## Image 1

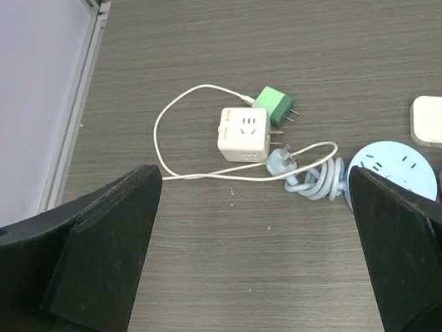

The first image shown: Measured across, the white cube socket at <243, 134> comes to 0.062 m.
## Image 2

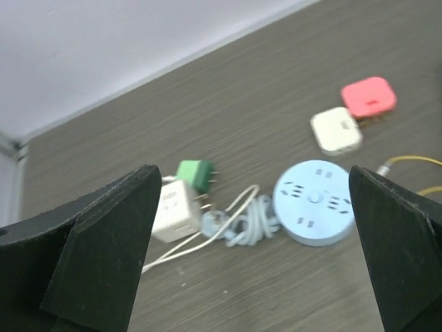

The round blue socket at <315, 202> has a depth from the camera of 0.382 m.
